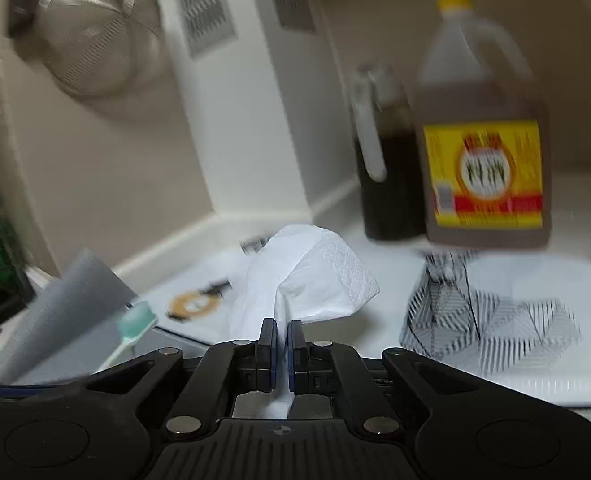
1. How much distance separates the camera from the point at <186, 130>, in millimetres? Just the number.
401
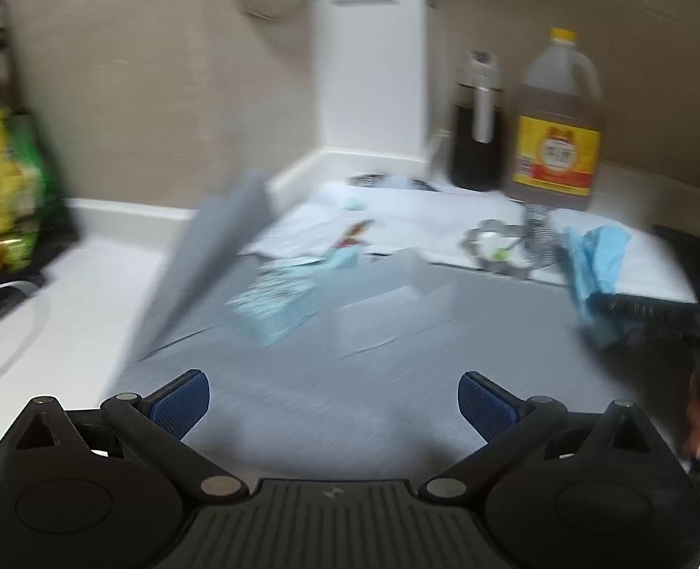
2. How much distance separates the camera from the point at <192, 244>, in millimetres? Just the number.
325
